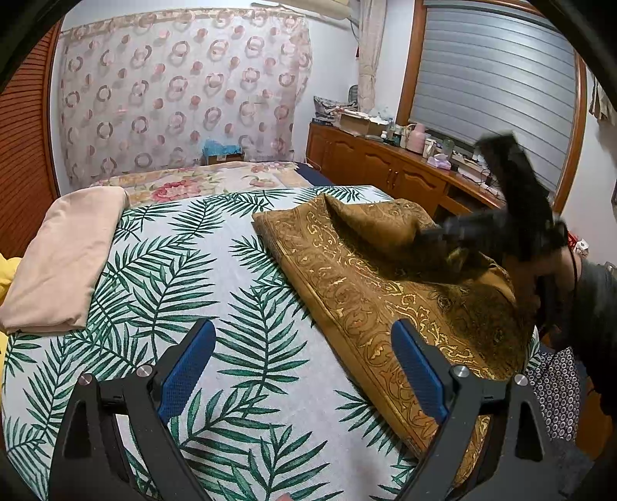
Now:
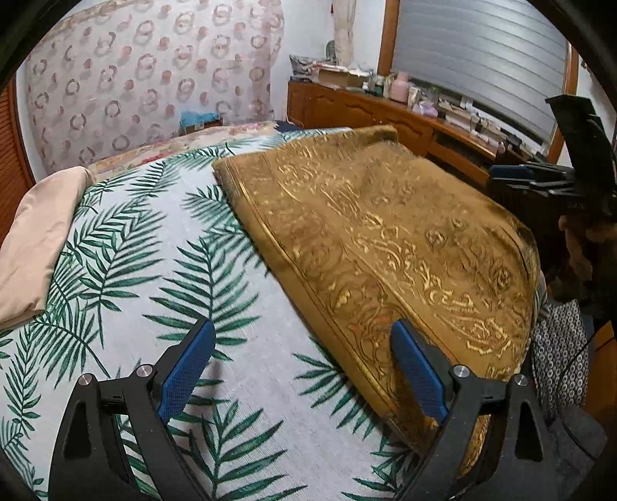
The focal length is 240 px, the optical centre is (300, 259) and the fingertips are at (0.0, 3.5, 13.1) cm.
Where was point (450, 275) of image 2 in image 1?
[455, 334]
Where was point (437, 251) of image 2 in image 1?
[446, 314]
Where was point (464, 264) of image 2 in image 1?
[467, 324]
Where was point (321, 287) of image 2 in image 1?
[360, 342]
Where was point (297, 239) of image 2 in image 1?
[340, 303]
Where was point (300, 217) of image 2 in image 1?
[339, 282]
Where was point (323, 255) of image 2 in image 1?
[362, 317]
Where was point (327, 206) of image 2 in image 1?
[359, 274]
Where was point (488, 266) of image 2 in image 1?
[486, 325]
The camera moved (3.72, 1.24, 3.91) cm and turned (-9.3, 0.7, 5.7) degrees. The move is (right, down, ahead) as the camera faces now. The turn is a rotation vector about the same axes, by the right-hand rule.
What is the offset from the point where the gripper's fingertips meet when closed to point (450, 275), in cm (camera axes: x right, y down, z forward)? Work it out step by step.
Same point in image 1: (455, 334)
Lens distortion: too large to triangulate
Depth by eye ≈ 16.5 cm
Right of the camera ≈ 12.1 cm
Down from the camera ≈ 1.3 cm
Offset = (right, down, depth) - fingertips = (12.1, 1.3, 16.5) - (0.0, 3.5, 13.1) = (12.1, -2.2, 3.4) cm
Is that point where the fingertips would close? no
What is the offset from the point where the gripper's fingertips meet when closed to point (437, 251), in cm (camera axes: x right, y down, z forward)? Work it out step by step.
Same point in image 1: (446, 314)
Lens distortion: too large to triangulate
Depth by eye ≈ 18.1 cm
Right of the camera ≈ 11.8 cm
Down from the camera ≈ -0.7 cm
Offset = (right, down, depth) - fingertips = (11.8, -0.7, 18.1) - (0.0, 3.5, 13.1) = (11.8, -4.2, 5.0) cm
Is that point where the fingertips would close? no
